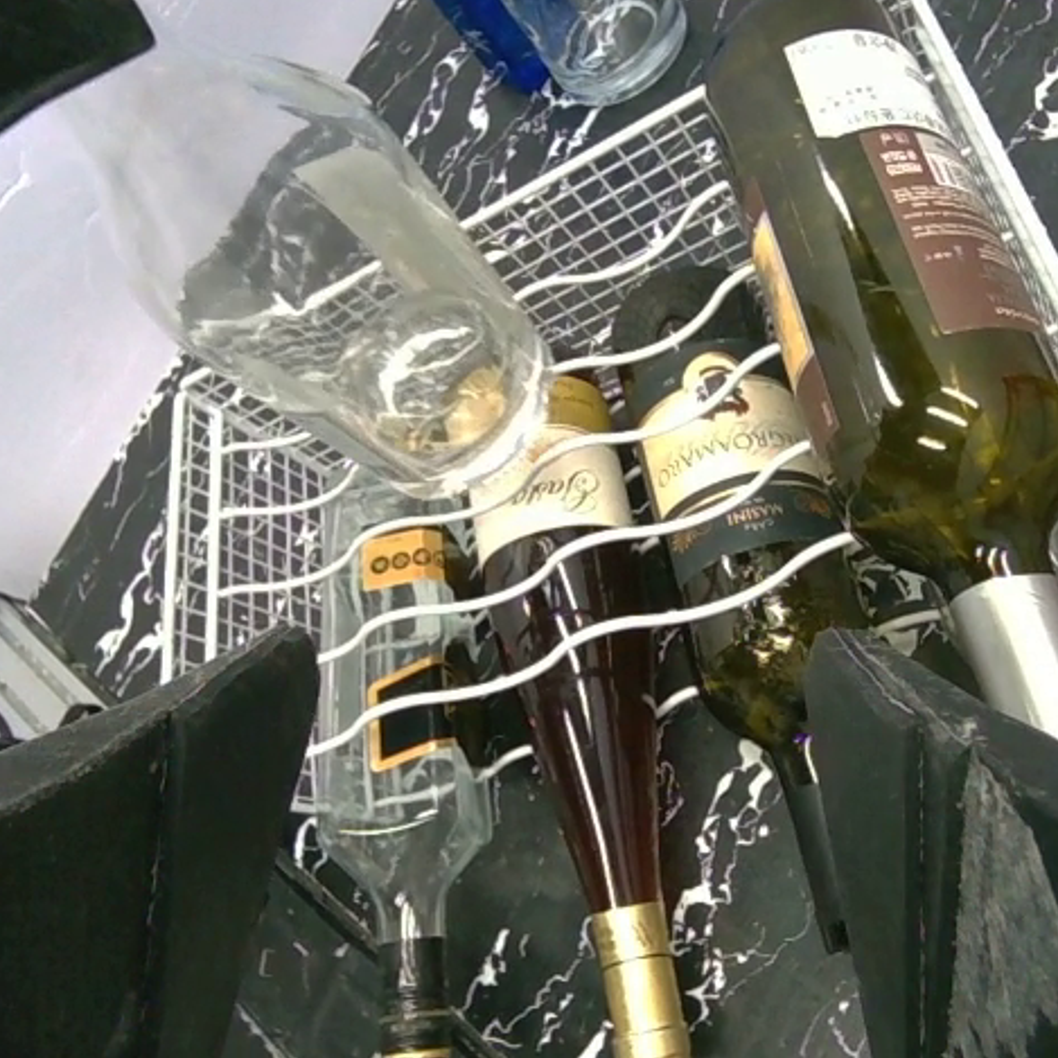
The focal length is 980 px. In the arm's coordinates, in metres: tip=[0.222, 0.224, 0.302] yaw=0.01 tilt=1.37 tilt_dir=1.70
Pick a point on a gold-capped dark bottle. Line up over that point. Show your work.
Gold-capped dark bottle: pixel (932, 400)
Where the gripper would land: (951, 869)
Error right in the picture ≈ 0.046 m
Error up in the picture ≈ 0.099 m
Picture right, in the arm's axes = (cos(yaw), sin(yaw)) = (cos(0.01), sin(0.01)) = (1.000, 0.010)
Picture up, in the arm's axes = (-sin(yaw), cos(yaw)) = (-0.010, 1.000)
Move = error right × picture right + error up × picture up = 0.046 × (1.000, 0.010) + 0.099 × (-0.010, 1.000) = (0.045, 0.099) m
New position = tip + move = (0.222, 0.224) + (0.045, 0.099) = (0.267, 0.323) m
Distance to move = √(0.045² + 0.099²) = 0.109 m
Lined up to begin with (within 0.02 m)? 0.109 ≥ 0.02, so no
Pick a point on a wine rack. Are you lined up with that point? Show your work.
Wine rack: pixel (249, 486)
Where the gripper would land: (951, 869)
Error right in the picture ≈ -0.295 m
Error up in the picture ≈ 0.195 m
Picture right, in the arm's axes = (cos(yaw), sin(yaw)) = (cos(0.01), sin(0.01)) = (1.000, 0.010)
Picture up, in the arm's axes = (-sin(yaw), cos(yaw)) = (-0.010, 1.000)
Move = error right × picture right + error up × picture up = -0.295 × (1.000, 0.010) + 0.195 × (-0.010, 1.000) = (-0.297, 0.192) m
New position = tip + move = (0.222, 0.224) + (-0.297, 0.192) = (-0.075, 0.416) m
Distance to move = √((-0.297)² + 0.192²) = 0.354 m
Lined up (within 0.02 m)? 0.354 ≥ 0.02, so no
